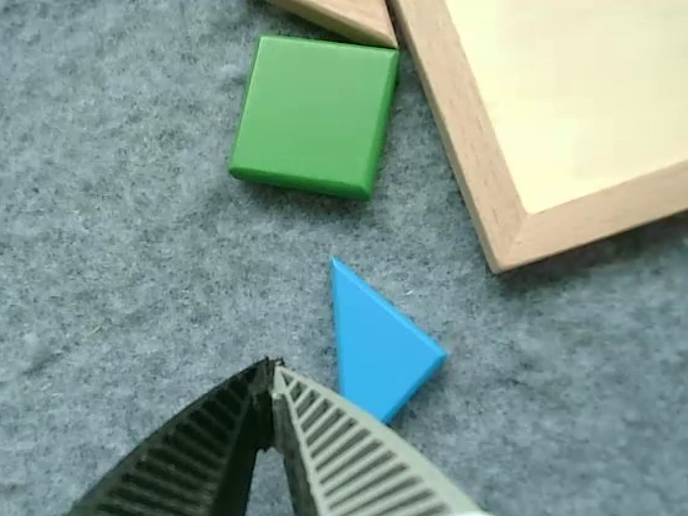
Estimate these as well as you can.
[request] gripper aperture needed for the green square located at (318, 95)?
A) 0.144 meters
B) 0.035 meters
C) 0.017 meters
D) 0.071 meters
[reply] B
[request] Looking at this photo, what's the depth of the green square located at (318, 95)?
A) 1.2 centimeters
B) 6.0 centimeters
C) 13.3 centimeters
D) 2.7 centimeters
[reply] C
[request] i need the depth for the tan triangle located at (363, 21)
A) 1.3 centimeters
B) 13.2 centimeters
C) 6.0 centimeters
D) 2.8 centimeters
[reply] B
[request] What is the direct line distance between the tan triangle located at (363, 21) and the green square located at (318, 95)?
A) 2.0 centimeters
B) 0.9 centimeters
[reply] A
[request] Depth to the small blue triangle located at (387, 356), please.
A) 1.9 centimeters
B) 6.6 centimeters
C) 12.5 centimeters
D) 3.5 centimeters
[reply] C
